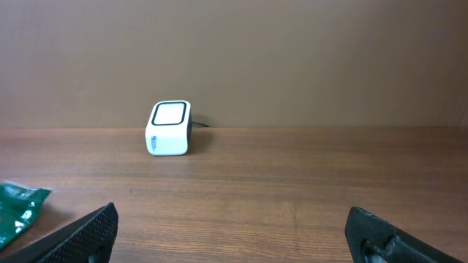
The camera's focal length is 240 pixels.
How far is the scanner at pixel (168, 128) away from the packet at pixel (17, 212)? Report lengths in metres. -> 0.271 metres.
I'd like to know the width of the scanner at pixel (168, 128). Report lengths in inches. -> 3.8 inches.
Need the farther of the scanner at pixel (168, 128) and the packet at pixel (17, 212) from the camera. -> The scanner.
